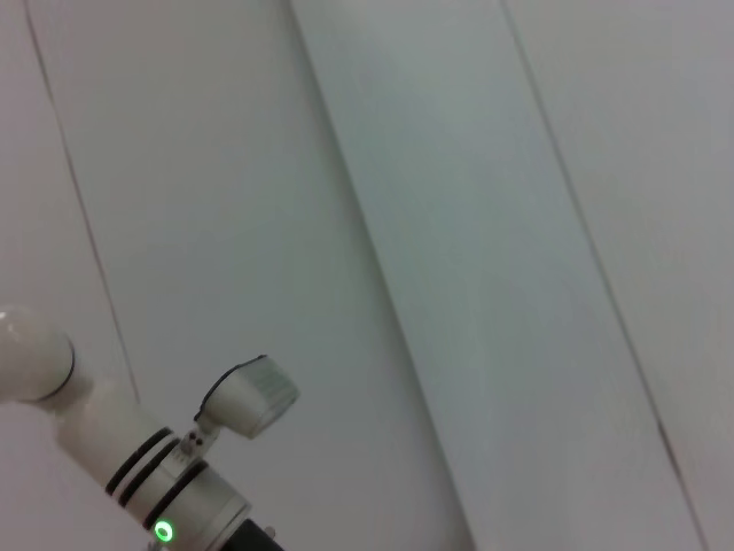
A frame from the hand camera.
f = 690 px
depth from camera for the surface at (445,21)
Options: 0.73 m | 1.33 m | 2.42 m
0.73 m
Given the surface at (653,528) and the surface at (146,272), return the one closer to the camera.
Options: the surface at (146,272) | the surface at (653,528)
the surface at (653,528)
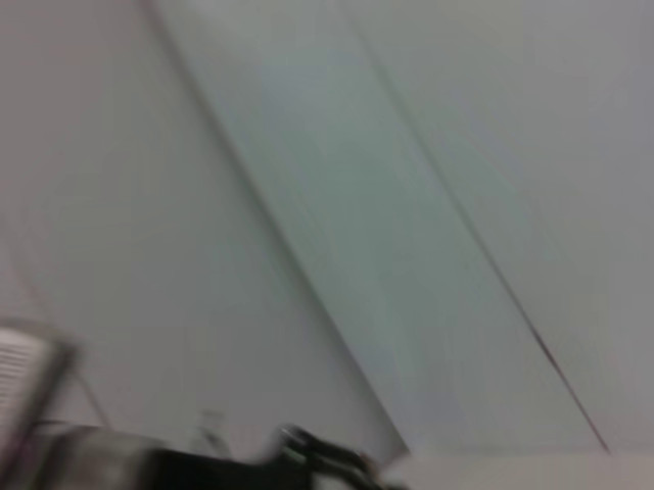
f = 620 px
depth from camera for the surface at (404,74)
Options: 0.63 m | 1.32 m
0.63 m
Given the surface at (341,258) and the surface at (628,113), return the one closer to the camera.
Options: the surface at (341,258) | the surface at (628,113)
the surface at (628,113)
